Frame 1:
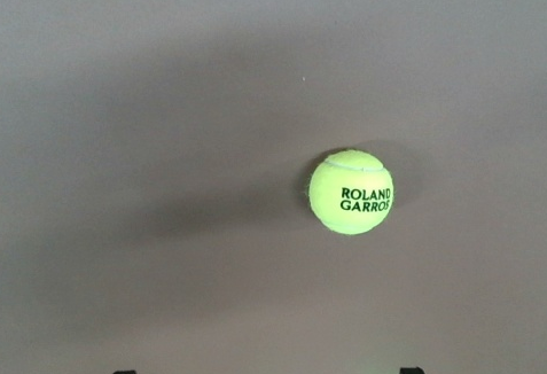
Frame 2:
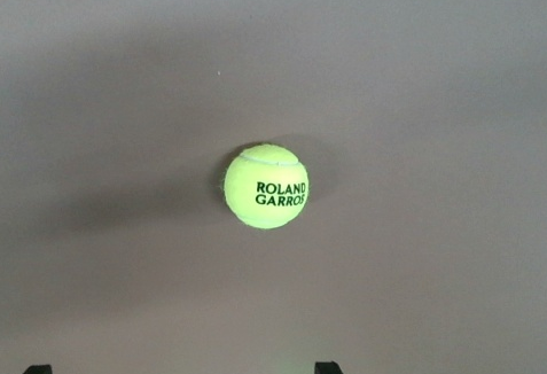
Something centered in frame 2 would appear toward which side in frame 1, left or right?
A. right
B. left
A.
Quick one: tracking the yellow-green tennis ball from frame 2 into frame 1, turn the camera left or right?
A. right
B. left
A.
